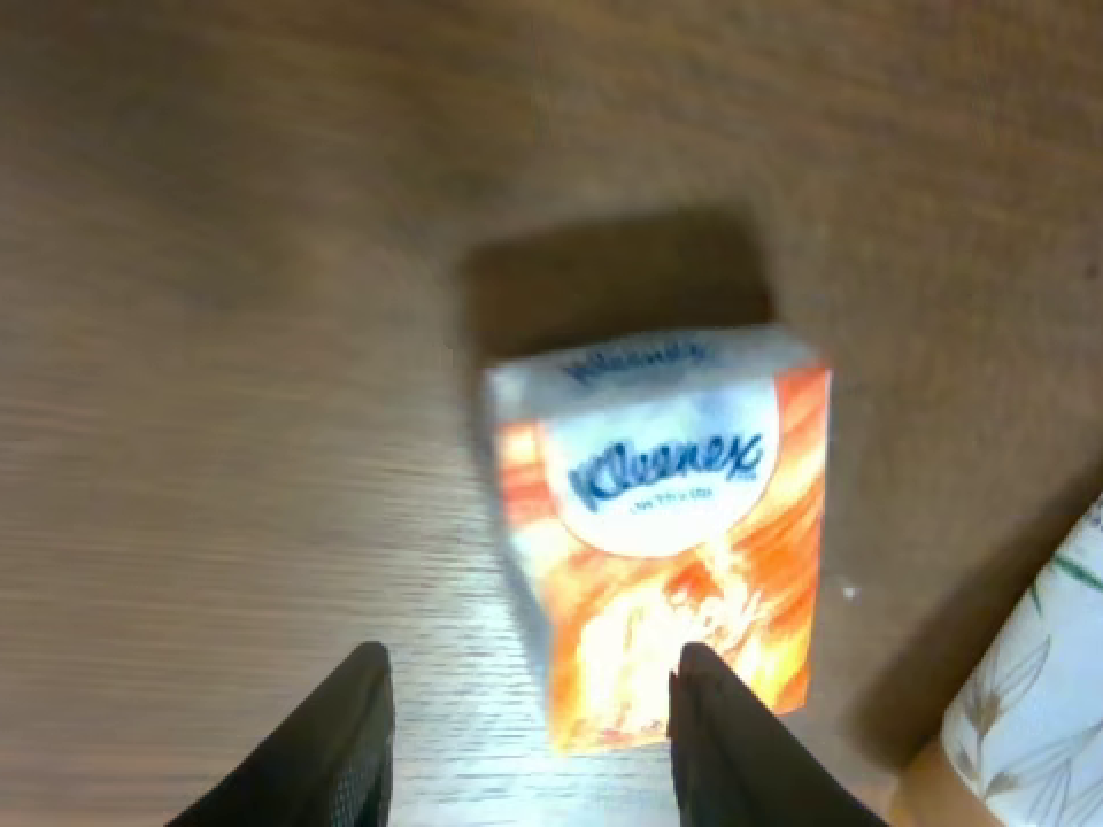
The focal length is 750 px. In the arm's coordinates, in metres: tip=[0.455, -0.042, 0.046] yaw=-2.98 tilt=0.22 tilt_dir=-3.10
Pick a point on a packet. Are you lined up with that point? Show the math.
Packet: pixel (660, 426)
Where the gripper would land: (466, 480)
Offset right in the picture ≈ 0.025 m
Offset up in the picture ≈ 0.022 m
Picture right, in the arm's axes = (cos(yaw), sin(yaw)) = (cos(-2.98), sin(-2.98)) = (-0.987, -0.161)
Picture up, in the arm's axes = (-sin(yaw), cos(yaw)) = (0.161, -0.987)
Move = offset right × picture right + offset up × picture up = 0.025 × (-0.987, -0.161) + 0.022 × (0.161, -0.987) = (-0.021, -0.026) m
New position = tip + move = (0.455, -0.042) + (-0.021, -0.026) = (0.434, -0.068) m
Length of the move = √((-0.021)² + (-0.026)²) = 0.033 m
Lined up (within 0.02 m)? 0.033 ≥ 0.02, so no
